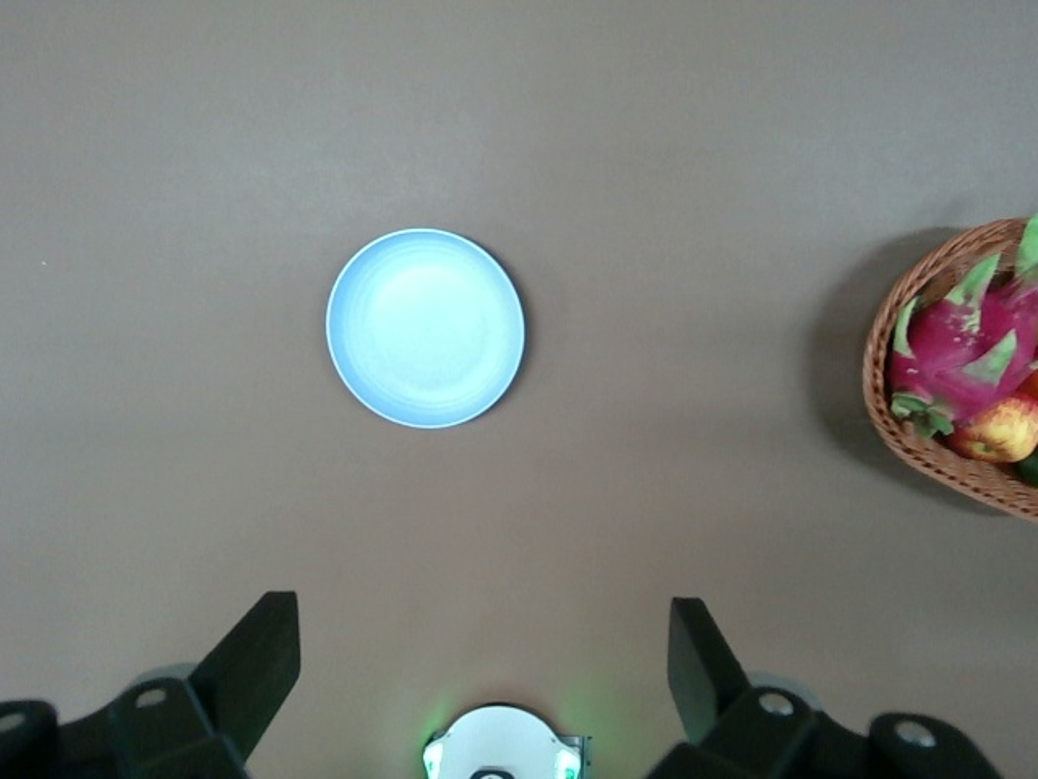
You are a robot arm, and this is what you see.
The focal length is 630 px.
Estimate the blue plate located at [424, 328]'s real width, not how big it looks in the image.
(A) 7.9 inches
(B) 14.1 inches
A
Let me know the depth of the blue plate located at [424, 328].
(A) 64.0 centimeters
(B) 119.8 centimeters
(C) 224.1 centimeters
A
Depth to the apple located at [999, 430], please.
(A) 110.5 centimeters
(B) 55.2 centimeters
B
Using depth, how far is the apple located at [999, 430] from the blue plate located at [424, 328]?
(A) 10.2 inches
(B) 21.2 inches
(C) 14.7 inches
B
